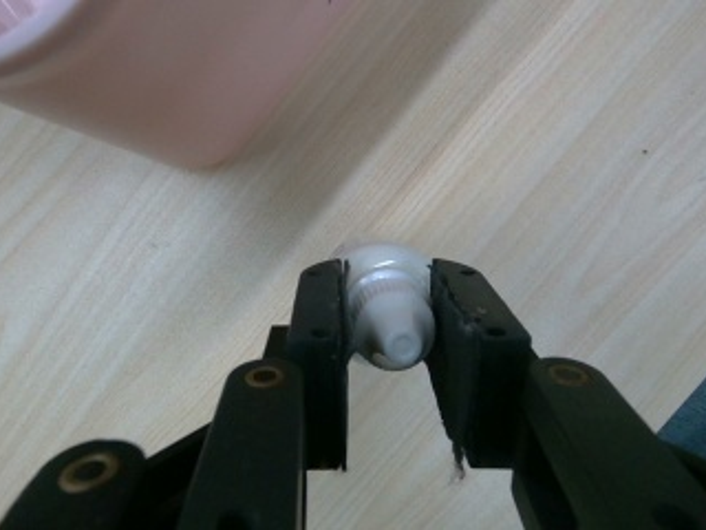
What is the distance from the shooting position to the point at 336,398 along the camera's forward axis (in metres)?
0.077

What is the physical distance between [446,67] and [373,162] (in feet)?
0.154

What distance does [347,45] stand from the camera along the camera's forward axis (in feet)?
0.611

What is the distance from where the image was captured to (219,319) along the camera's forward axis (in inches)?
7.54

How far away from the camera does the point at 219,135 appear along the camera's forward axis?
0.523ft

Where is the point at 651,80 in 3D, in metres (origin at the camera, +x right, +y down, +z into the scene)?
(0.120, -0.074, 0.193)

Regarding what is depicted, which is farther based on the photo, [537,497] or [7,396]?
[7,396]

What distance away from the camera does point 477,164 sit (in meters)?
0.192

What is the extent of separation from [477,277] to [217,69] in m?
0.080

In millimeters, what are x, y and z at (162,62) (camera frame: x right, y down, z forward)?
(-37, -39, 92)

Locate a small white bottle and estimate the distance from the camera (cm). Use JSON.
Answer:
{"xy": [387, 303], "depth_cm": 9.5}

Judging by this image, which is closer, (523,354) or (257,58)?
(523,354)

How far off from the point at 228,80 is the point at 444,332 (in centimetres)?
9.0

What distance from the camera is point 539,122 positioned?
192 millimetres

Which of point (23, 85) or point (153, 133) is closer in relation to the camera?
point (23, 85)

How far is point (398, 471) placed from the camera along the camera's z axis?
199 millimetres

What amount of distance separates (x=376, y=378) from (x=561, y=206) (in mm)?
103

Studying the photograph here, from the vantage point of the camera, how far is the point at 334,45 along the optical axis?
18.6cm
